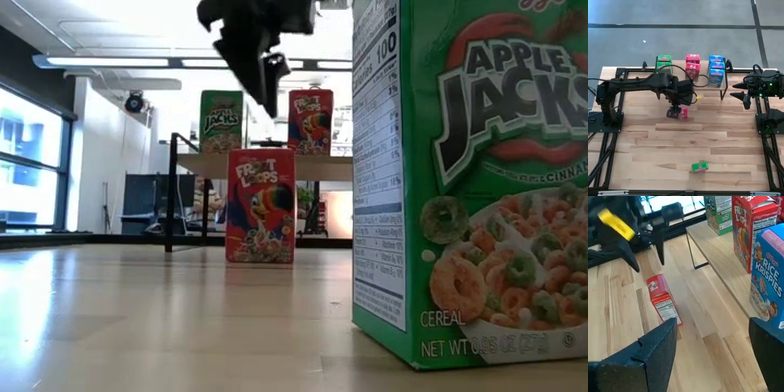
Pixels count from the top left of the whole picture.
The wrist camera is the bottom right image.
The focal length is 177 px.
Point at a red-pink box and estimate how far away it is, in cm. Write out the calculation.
Location: (663, 298)
Edges: (653, 306), (672, 298)
Size in pixels = √((672 − 653)² + (306 − 298)²) = 21 px
Physical size ≈ 4.3 cm
Distance from the camera = focal length × physical size / size in pixels = 177 × 4.3 / 21 = 36.2 cm
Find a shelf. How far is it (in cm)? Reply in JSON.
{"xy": [733, 288], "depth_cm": 31.2}
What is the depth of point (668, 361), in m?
0.087
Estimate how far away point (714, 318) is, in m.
0.451
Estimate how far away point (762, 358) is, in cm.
8.7
